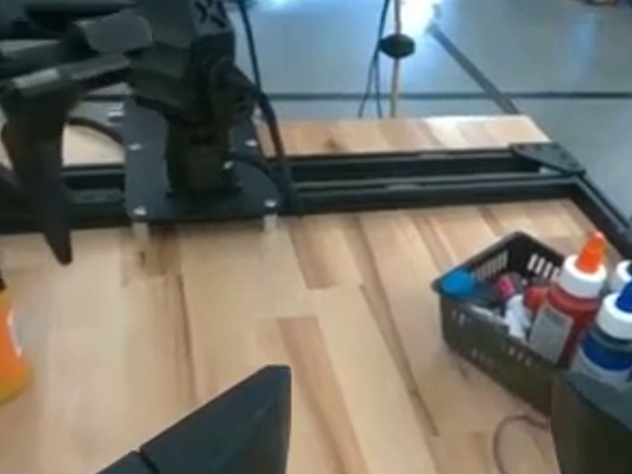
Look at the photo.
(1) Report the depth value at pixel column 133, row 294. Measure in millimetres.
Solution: Roughly 528 mm.
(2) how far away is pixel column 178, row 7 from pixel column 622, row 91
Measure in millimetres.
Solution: Roughly 3267 mm.
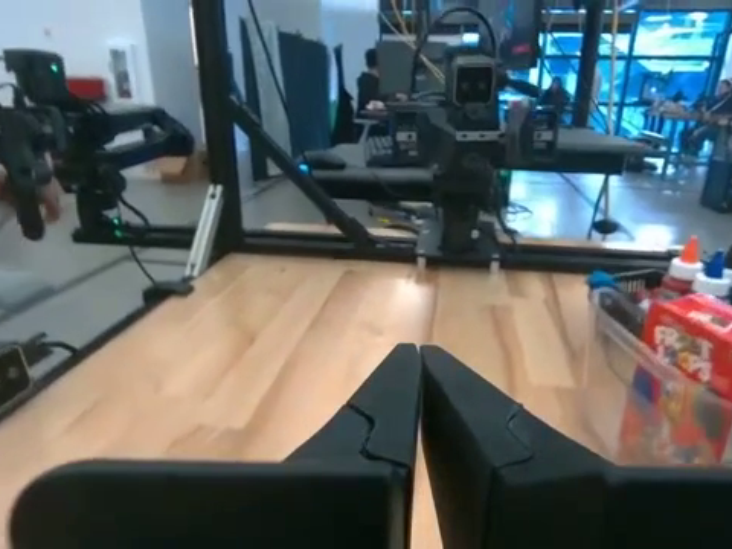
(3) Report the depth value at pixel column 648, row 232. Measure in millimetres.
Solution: Roughly 4038 mm.
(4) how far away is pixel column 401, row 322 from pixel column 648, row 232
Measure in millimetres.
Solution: Roughly 4193 mm.
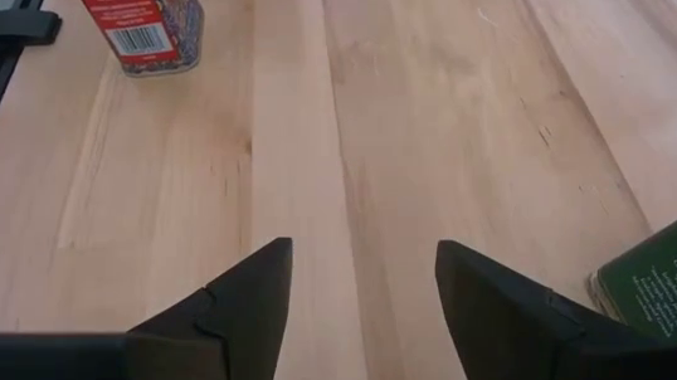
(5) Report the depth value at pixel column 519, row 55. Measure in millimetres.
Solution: Roughly 245 mm.
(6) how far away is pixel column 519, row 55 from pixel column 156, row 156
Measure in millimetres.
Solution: Roughly 217 mm.
